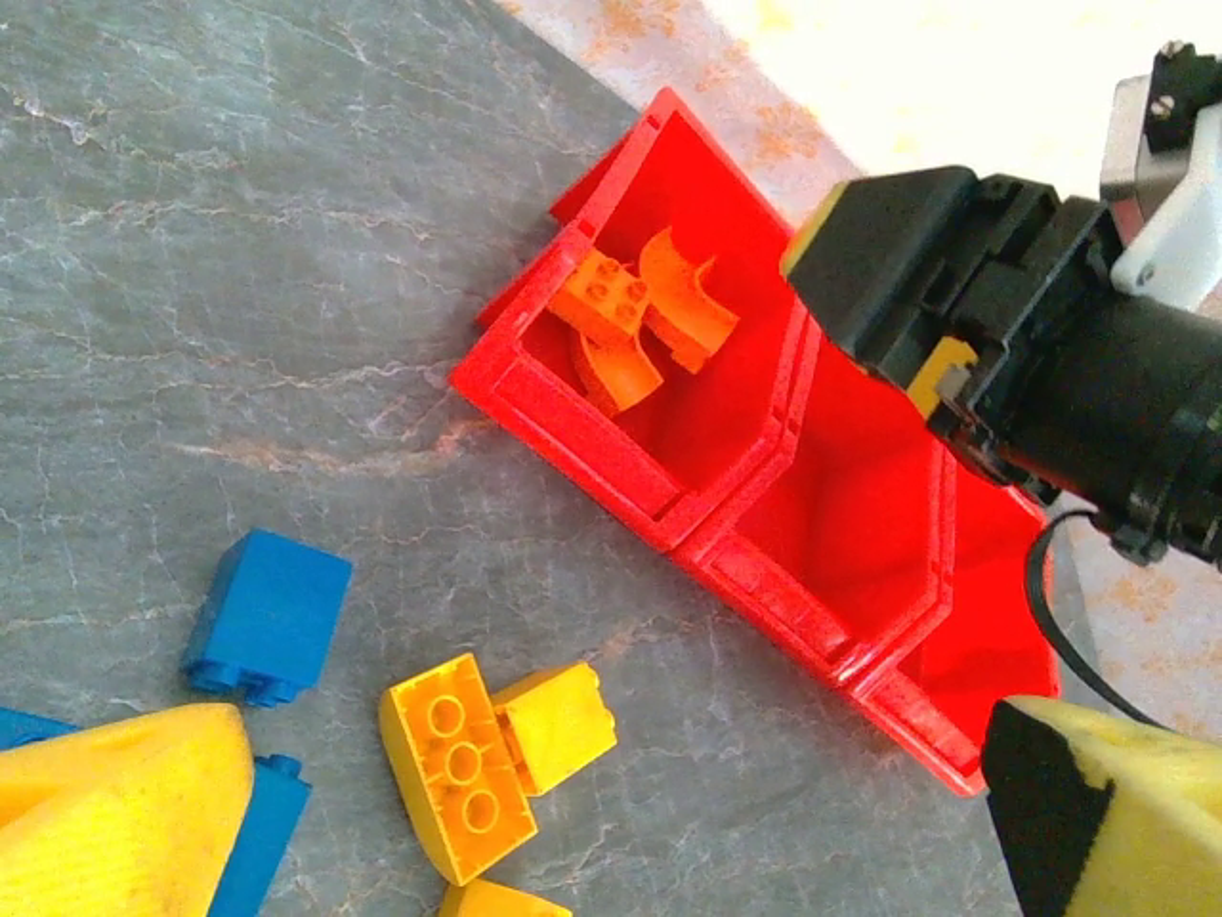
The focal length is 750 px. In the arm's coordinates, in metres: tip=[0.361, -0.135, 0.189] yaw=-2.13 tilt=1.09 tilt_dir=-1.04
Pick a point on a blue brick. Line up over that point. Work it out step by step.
Blue brick: at (268, 616)
Where the gripper would land: (210, 789)
Error right in the picture ≈ -0.003 m
Error up in the picture ≈ 0.044 m
Picture right, in the arm's axes = (cos(yaw), sin(yaw)) = (cos(-2.13), sin(-2.13)) = (-0.531, -0.848)
Picture up, in the arm's axes = (-sin(yaw), cos(yaw)) = (0.848, -0.531)
Move = error right × picture right + error up × picture up = -0.003 × (-0.531, -0.848) + 0.044 × (0.848, -0.531) = (0.039, -0.021) m
New position = tip + move = (0.361, -0.135) + (0.039, -0.021) = (0.400, -0.156) m
Length of the move = √(0.039² + (-0.021)²) = 0.044 m
Lined up before the move (within 0.02 m)? 0.044 ≥ 0.02, so no
